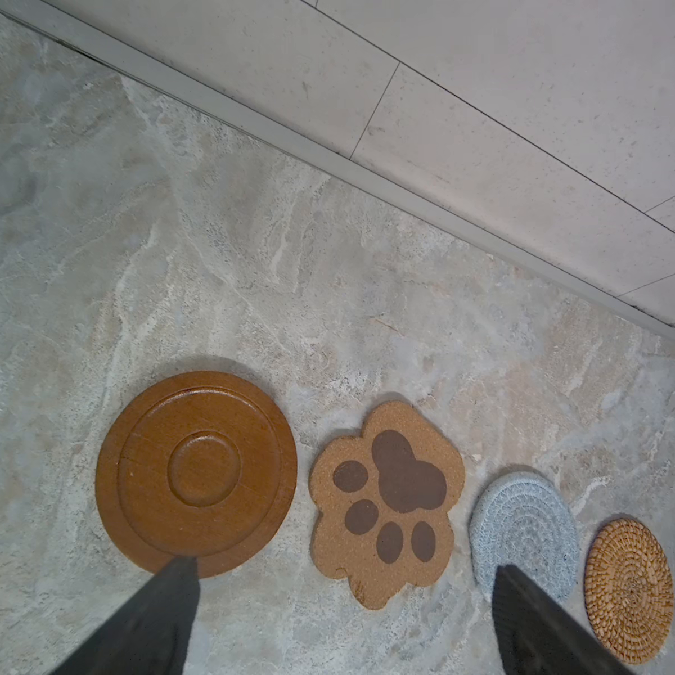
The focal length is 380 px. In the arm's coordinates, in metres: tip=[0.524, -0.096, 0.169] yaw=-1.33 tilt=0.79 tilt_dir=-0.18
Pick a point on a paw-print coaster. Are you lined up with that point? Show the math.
Paw-print coaster: at (388, 479)
Where the gripper would land if lowered vertically: (258, 500)
Gap right in the picture ≈ 0.089 m
Gap up in the picture ≈ 0.008 m
Picture right, in the arm's axes = (cos(yaw), sin(yaw)) = (cos(-1.33), sin(-1.33)) = (0.238, -0.971)
Picture up, in the arm's axes = (-sin(yaw), cos(yaw)) = (0.971, 0.238)
Move = gap right * picture right + gap up * picture up = 0.089 * (0.238, -0.971) + 0.008 * (0.971, 0.238) = (0.029, -0.085) m
New position = tip + move = (0.524, -0.096) + (0.029, -0.085) = (0.553, -0.181) m
Distance to move = sqrt(0.029^2 + (-0.085)^2) = 0.090 m
Lined up (within 0.02 m)? 0.090 >= 0.02, so no
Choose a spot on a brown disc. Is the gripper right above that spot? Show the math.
Brown disc: at (197, 460)
Where the gripper would land if lowered vertically: (258, 500)
Gap right in the picture ≈ -0.037 m
Gap up in the picture ≈ 0.022 m
Picture right, in the arm's axes = (cos(yaw), sin(yaw)) = (cos(-1.33), sin(-1.33)) = (0.238, -0.971)
Picture up, in the arm's axes = (-sin(yaw), cos(yaw)) = (0.971, 0.238)
Move = gap right * picture right + gap up * picture up = -0.037 * (0.238, -0.971) + 0.022 * (0.971, 0.238) = (0.013, 0.041) m
New position = tip + move = (0.524, -0.096) + (0.013, 0.041) = (0.537, -0.055) m
Distance to move = sqrt(0.013^2 + 0.041^2) = 0.043 m
Lined up (within 0.02 m)? 0.043 >= 0.02, so no
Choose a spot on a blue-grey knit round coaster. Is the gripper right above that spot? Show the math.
Blue-grey knit round coaster: at (523, 532)
Where the gripper would land if lowered vertically: (258, 500)
Gap right in the picture ≈ 0.208 m
Gap up in the picture ≈ -0.034 m
Picture right, in the arm's axes = (cos(yaw), sin(yaw)) = (cos(-1.33), sin(-1.33)) = (0.238, -0.971)
Picture up, in the arm's axes = (-sin(yaw), cos(yaw)) = (0.971, 0.238)
Move = gap right * picture right + gap up * picture up = 0.208 * (0.238, -0.971) + (-0.034) * (0.971, 0.238) = (0.016, -0.210) m
New position = tip + move = (0.524, -0.096) + (0.016, -0.210) = (0.540, -0.306) m
Distance to move = sqrt(0.016^2 + (-0.210)^2) = 0.211 m
Lined up (within 0.02 m)? 0.211 >= 0.02, so no
